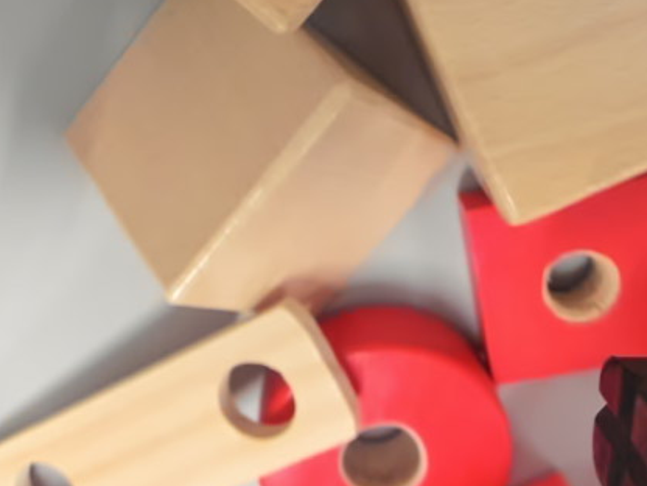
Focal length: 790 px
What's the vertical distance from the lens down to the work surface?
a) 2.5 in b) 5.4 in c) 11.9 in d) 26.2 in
b)
